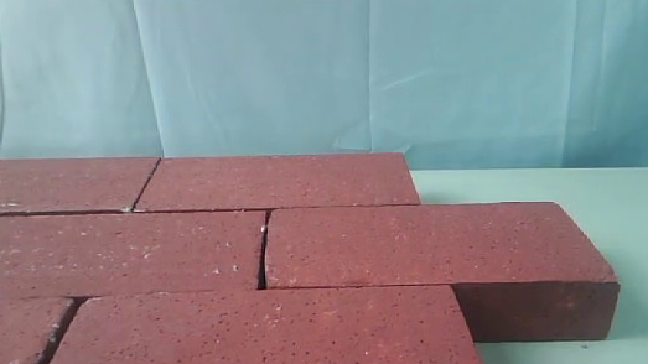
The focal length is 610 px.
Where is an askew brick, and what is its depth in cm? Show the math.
Position in the image: (529, 277)
Endpoints: (267, 278), (611, 269)
Size in the image = sqrt((611 - 267)**2 + (278 - 269)**2) = 344 px
Physical size ~ 23.3 cm
Distance from the camera = focal length * physical size / size in the image = 610 * 23.3 / 344 = 41.3 cm
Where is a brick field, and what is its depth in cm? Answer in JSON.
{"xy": [122, 308], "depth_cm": 38.3}
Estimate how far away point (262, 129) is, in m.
0.694
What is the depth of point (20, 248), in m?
0.450
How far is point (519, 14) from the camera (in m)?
0.631
